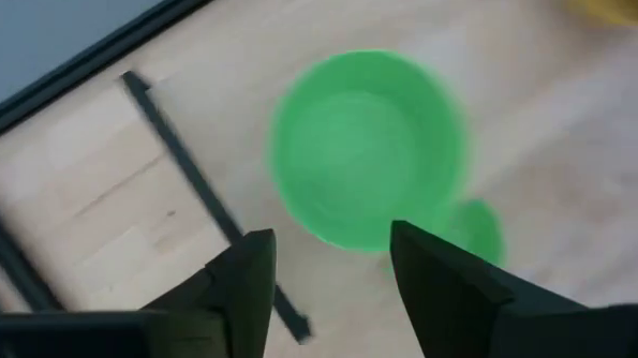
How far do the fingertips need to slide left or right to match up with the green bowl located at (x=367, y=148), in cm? 4.0 centimetres right.
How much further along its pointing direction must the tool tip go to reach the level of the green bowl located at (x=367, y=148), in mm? 149 millimetres.
